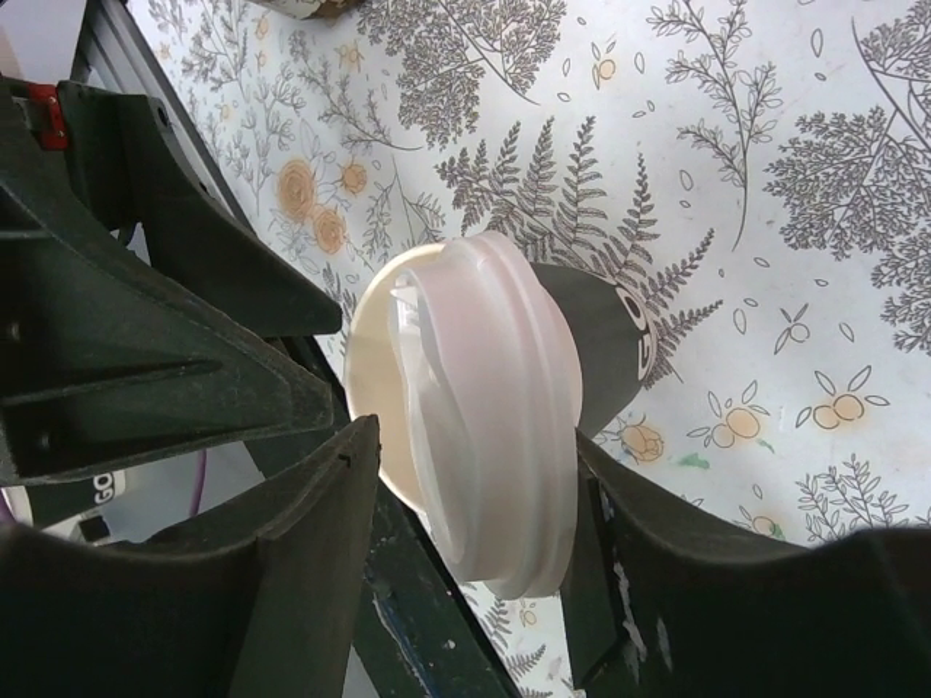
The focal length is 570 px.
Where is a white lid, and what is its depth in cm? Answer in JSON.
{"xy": [486, 355], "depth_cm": 10.8}
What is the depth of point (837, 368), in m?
0.205
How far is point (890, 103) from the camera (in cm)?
18.4
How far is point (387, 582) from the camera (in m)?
0.385
